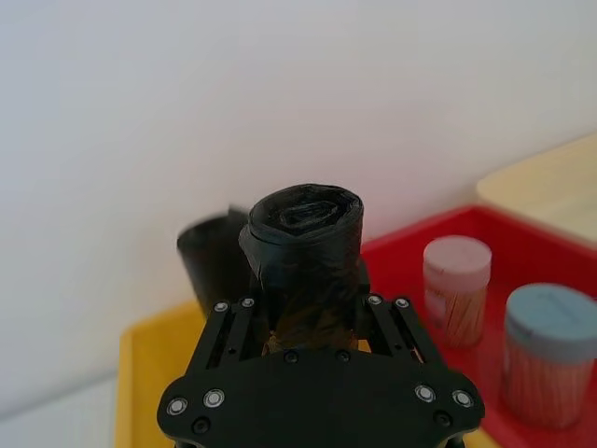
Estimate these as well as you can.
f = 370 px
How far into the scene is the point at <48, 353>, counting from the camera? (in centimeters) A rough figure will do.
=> Around 32cm
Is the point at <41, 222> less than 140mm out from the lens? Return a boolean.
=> False
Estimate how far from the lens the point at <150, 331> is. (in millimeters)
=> Around 312mm
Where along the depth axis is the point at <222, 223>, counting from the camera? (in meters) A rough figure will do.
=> Around 0.23m
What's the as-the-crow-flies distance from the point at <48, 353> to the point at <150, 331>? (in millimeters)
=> Around 97mm
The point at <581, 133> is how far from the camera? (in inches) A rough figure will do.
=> Around 18in
